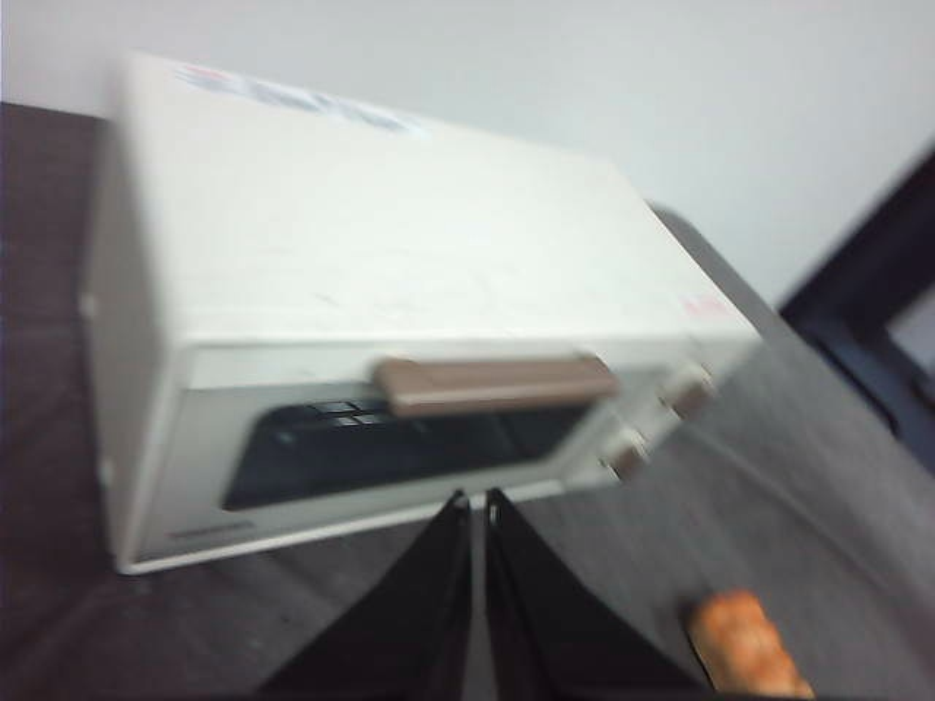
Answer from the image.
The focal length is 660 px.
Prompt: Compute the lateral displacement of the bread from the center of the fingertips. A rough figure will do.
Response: Right: 0.18 m

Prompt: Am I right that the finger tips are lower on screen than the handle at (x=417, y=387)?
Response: Yes

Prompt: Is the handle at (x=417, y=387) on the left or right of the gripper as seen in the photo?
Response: Left

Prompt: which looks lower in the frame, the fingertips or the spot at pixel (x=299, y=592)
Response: The spot at pixel (x=299, y=592)

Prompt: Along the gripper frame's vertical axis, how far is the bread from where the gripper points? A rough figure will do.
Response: Down: 0.29 m

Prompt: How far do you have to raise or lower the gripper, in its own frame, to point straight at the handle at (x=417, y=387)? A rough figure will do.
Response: Down: 0.04 m

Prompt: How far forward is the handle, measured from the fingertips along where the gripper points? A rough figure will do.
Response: Approx. 0.15 m

